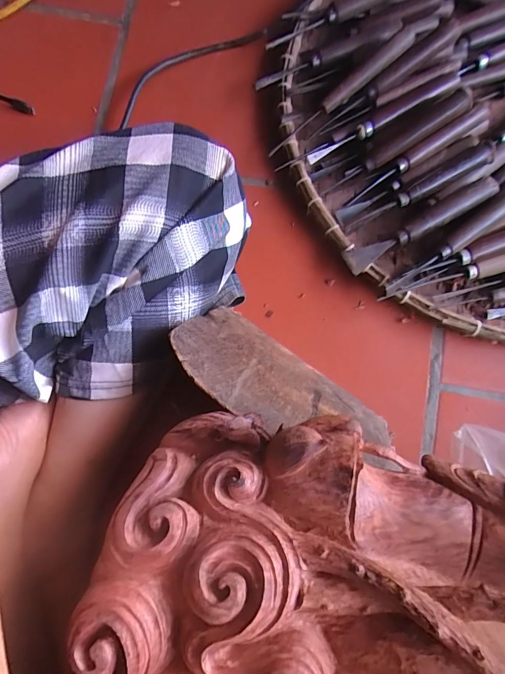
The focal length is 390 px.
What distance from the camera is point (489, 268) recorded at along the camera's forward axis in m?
0.391

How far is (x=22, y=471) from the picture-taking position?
30.9cm

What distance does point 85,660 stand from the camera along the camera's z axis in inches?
6.69

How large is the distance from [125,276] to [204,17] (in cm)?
41.9

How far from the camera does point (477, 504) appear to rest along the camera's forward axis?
0.635 ft

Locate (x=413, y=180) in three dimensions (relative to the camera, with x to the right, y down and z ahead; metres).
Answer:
(0.167, -0.163, 0.401)

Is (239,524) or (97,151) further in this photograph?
(97,151)

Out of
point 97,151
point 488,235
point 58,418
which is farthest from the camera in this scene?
point 488,235

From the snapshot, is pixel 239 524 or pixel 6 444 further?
pixel 6 444

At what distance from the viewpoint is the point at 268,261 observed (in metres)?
0.425

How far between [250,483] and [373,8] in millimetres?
504

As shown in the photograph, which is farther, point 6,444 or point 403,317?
point 403,317

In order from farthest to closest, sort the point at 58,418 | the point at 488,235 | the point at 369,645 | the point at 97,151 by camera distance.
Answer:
the point at 488,235
the point at 58,418
the point at 97,151
the point at 369,645

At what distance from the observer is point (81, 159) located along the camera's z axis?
285 mm

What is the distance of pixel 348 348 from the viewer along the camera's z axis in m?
0.409

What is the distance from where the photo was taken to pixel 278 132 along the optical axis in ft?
1.388

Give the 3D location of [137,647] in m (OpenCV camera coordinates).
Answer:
(-0.050, 0.135, 0.168)

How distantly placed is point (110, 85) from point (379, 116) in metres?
0.317

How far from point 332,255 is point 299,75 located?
0.671 ft

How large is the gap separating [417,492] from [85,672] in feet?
0.568

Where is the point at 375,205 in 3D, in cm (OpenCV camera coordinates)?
(13.0, -13.9, 40.8)

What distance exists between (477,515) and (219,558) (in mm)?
128

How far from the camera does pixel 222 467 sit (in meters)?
0.207
